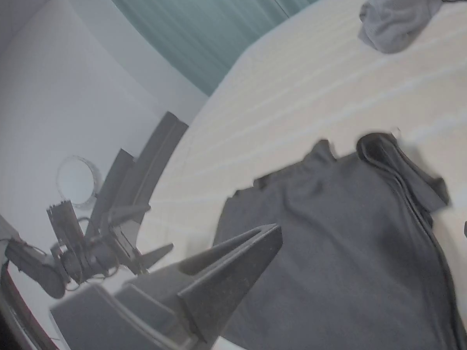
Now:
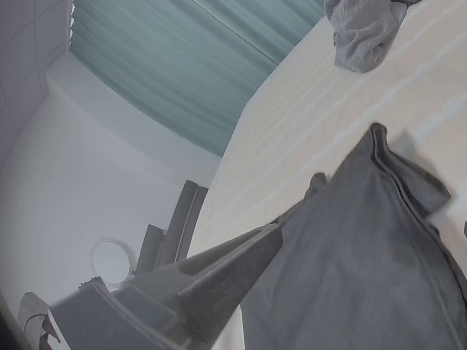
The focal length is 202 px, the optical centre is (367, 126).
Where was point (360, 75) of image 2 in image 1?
[382, 55]
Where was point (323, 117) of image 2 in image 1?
[334, 85]
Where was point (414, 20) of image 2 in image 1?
[447, 19]
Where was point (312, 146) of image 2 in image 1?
[317, 110]
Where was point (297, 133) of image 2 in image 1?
[302, 93]
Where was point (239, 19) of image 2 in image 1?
out of view
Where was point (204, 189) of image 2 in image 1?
[184, 125]
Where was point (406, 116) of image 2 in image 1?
[422, 108]
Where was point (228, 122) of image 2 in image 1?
[222, 62]
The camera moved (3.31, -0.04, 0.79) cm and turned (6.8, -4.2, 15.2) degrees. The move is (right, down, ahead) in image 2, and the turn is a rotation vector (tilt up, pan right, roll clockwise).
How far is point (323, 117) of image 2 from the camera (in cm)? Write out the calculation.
Same point in image 1: (334, 85)
Lens distortion: small
With the camera's turn undone = (334, 85) rotated by (-6.8, 4.2, -15.2) degrees = (343, 117)
Parallax in x = 343 - 323 = 20 px
Pixels from centre = 343 - 367 = -24 px
Depth = (focal length * move right - pixels from centre * move ahead) / parallax = (202 * 3.31 - (-24) * 0.79) / 20 = (668.62 - (-18.96)) / 20 = 687.58 / 20 = 34.4 cm
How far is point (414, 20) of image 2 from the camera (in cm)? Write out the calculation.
Same point in image 1: (447, 19)
Lens distortion: too large to triangulate
Depth: about 31.5 cm
